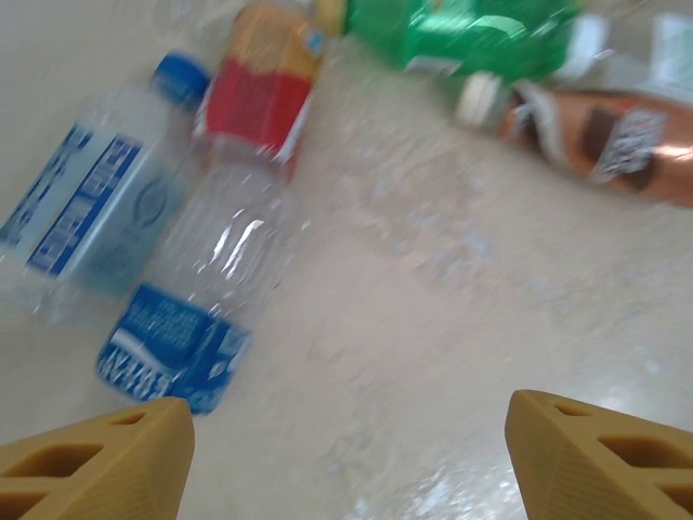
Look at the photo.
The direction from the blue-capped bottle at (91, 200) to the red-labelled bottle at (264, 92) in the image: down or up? Up.
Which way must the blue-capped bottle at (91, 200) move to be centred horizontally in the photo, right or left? Right.
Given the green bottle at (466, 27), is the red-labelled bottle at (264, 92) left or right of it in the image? Left.
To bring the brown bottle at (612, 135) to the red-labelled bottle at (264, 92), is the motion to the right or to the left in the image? Left.
